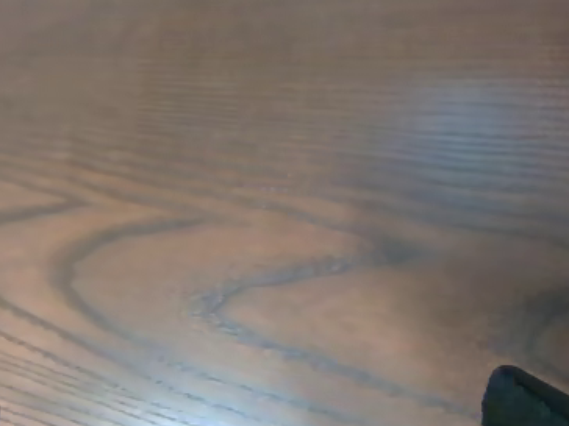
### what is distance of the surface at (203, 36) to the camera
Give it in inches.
12.5 in

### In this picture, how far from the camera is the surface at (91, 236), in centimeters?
28.9 cm

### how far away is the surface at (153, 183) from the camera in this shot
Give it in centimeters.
29.0 cm

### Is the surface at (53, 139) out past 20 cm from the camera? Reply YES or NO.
YES

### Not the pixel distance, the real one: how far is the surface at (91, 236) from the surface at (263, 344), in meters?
0.123 m

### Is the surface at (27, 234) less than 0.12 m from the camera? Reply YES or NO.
NO

